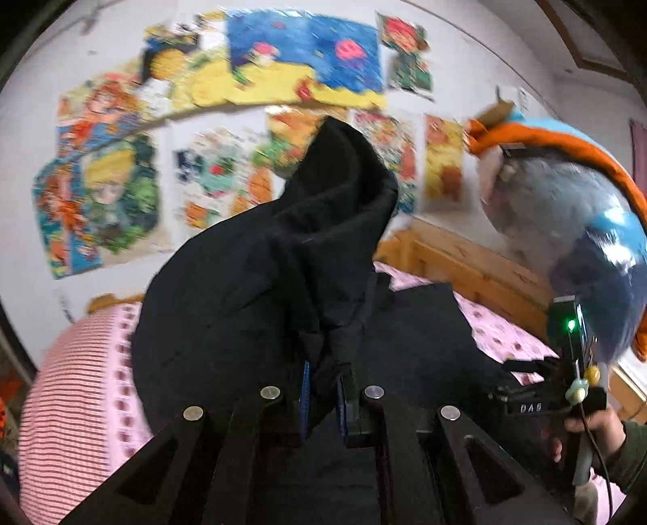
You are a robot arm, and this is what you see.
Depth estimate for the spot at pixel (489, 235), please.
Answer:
26.8 in
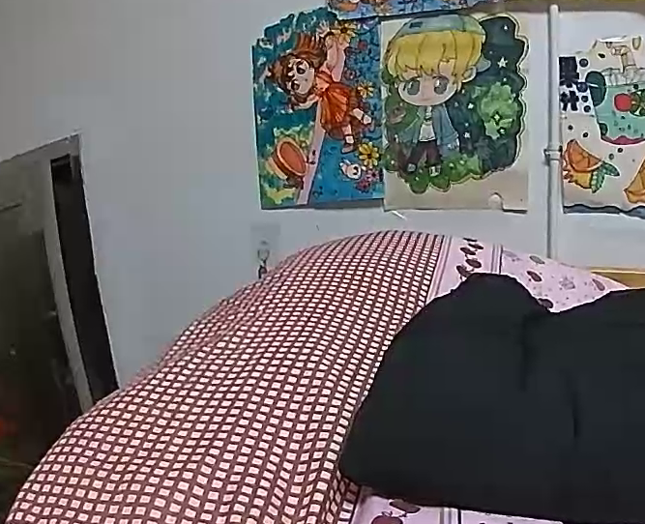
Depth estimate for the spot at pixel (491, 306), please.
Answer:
17.7 in
